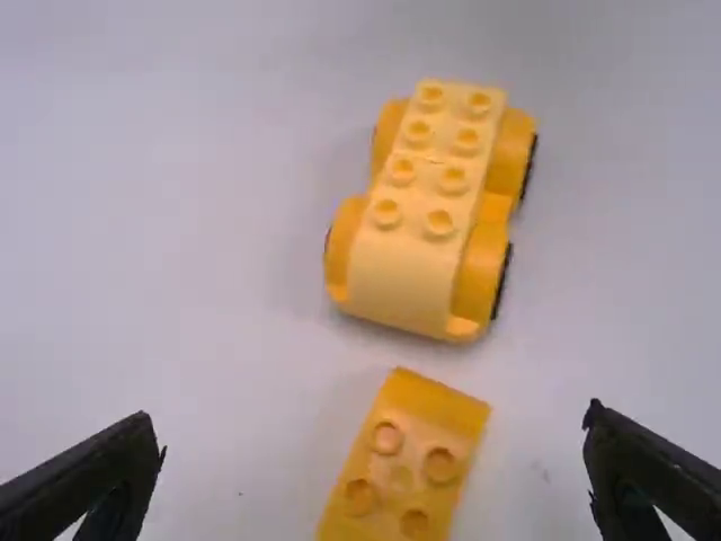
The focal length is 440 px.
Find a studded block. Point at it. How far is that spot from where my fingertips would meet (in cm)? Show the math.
Where the fingertips would meet: pixel (372, 434), depth: about 9.5 cm
Studded block: pixel (402, 467), depth: about 12.1 cm
Ahead = object depth - fingertip depth = 12.1 - 9.5 = 2.6 cm
Right of the fingertips: about 0.9 cm
Down from the fingertips: about 1.9 cm
Total distance = sqrt(ahead^2 + right^2 + down^2) = sqrt(2.6^2 + 0.9^2 + 1.9^2) = 3.3 cm
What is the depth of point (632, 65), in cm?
20.0
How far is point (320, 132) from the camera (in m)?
0.208
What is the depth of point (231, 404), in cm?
15.6
